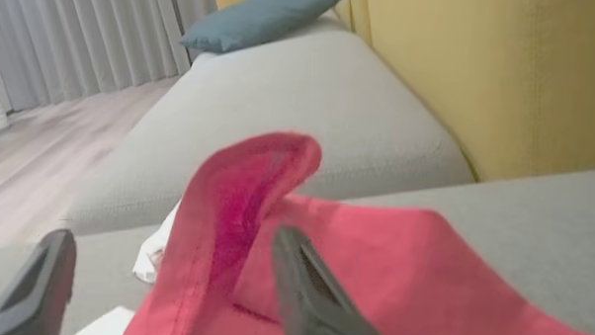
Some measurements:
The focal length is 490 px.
How far away from the viewer does the spot at pixel (x=115, y=127) sit?
Options: 166.5 cm | 254.1 cm | 109.1 cm
254.1 cm

Assess if the spot at pixel (x=584, y=317) is at a larger distance from the camera than the spot at pixel (x=488, y=133).
Options: No | Yes
No

Judging from the image, how far is the spot at pixel (x=413, y=27) from the spot at pixel (x=115, y=127)?
Options: 197.4 cm | 124.5 cm
197.4 cm

From this vantage point, how far off is the spot at pixel (x=142, y=171)?
Options: 68.7 cm | 143.0 cm
68.7 cm

Between the spot at pixel (x=523, y=8) and the spot at pixel (x=413, y=27), what's closest to the camera?
Options: the spot at pixel (x=523, y=8) | the spot at pixel (x=413, y=27)
the spot at pixel (x=523, y=8)

Give an estimate of the distance between the spot at pixel (x=142, y=171) and the spot at pixel (x=584, y=317).
Options: 81.7 cm | 55.2 cm
55.2 cm

Find the depth of the spot at pixel (x=546, y=232).
Options: 285.9 cm | 35.6 cm | 71.3 cm | 142.8 cm
35.6 cm

I'm wondering how far the spot at pixel (x=488, y=133) is from the spot at pixel (x=546, y=232).
Options: 29.8 cm | 15.4 cm | 57.7 cm
29.8 cm

